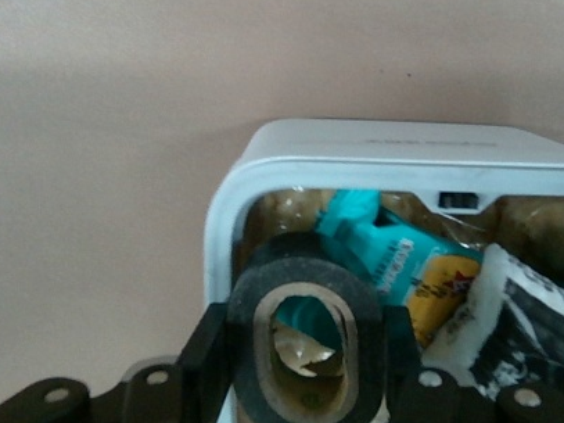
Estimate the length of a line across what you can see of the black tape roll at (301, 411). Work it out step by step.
Actual span ≈ 4.2 cm
Edge pixels: (231, 345), (381, 333)
Apparent span = √((381 - 231)² + (345 - 333)²) = 150 px
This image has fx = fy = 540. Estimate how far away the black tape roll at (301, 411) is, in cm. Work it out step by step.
Distance = focal length · actual span / apparent span = 540 · 4.2 / 150 = 15.1 cm
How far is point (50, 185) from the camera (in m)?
0.264
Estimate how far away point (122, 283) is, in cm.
27.7
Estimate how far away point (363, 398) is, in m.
0.149
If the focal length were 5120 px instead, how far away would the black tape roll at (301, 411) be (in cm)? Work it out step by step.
Distance = focal length · actual span / apparent span = 5120 · 4.2 / 150 = 143.4 cm
